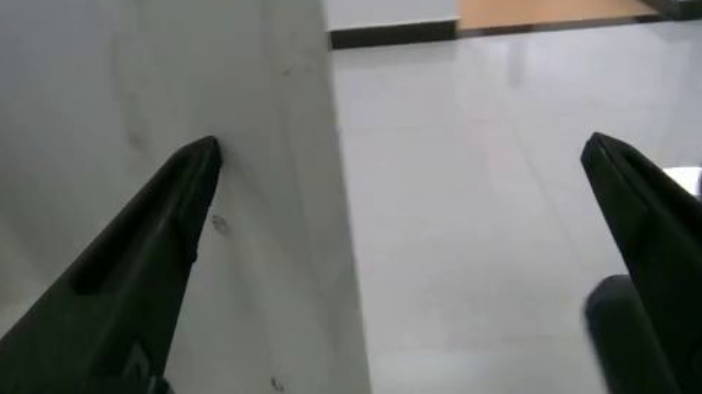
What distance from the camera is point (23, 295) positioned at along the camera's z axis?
18.18 inches

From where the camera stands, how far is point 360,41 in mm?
1554

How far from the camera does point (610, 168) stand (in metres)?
0.112

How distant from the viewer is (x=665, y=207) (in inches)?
3.82

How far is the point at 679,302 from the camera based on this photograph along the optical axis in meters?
0.087

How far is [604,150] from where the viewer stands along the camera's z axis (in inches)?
4.63

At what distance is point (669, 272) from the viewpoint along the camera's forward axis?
90 millimetres
